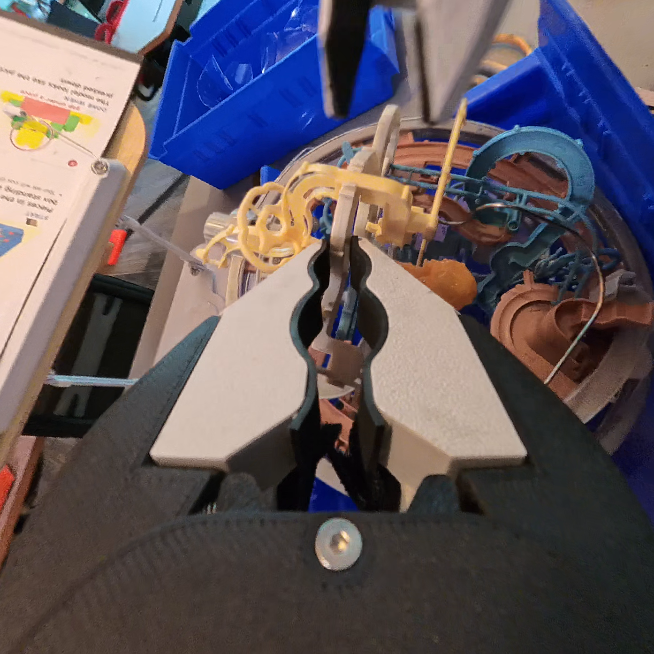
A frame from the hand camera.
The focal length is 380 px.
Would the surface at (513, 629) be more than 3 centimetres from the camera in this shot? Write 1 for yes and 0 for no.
1
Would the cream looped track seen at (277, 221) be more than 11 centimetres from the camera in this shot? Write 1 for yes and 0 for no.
1
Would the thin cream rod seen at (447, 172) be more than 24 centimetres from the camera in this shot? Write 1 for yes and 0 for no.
0
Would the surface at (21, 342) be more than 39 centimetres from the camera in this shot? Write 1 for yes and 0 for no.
0
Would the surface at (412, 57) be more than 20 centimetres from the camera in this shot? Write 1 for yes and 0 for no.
1
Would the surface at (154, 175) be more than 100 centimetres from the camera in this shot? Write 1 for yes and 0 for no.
1
